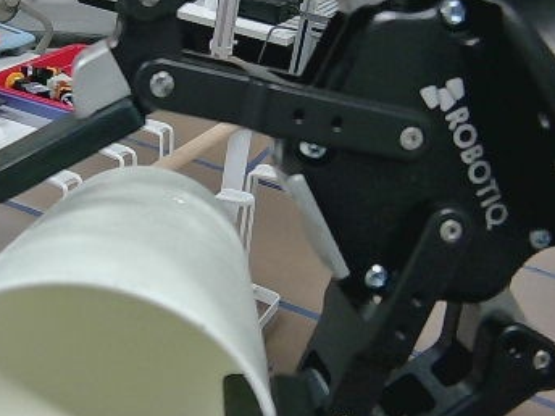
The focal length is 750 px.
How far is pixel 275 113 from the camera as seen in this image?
0.538 feet

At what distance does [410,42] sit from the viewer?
17.0cm

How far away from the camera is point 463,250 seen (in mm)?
184

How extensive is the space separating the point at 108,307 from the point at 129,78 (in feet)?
0.251

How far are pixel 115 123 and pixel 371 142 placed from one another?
5.8cm

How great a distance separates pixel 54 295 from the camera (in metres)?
0.204

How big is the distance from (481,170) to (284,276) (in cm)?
56.8

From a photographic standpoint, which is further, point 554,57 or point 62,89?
point 62,89

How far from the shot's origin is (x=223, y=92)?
0.529 feet

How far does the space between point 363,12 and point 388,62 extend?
1.3 cm

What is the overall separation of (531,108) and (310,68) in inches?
2.00

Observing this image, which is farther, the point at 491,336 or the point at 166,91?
the point at 491,336

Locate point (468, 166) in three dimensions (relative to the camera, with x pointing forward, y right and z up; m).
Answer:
(0.184, 0.046, 0.010)

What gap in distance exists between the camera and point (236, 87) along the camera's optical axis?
161 millimetres

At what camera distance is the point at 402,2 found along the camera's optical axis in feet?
0.563

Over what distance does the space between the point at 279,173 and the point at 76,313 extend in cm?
7.3

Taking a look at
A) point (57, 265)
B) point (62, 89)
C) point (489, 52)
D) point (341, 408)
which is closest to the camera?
point (57, 265)

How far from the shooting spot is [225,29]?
4.330ft

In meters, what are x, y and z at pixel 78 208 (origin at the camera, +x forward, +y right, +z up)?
(0.183, -0.049, 0.000)

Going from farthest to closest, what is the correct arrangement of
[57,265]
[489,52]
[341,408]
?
1. [341,408]
2. [489,52]
3. [57,265]

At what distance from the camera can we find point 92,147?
162mm

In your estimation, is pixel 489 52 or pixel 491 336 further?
pixel 491 336

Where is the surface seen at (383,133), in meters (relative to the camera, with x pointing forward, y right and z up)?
(0.170, 0.024, 0.017)
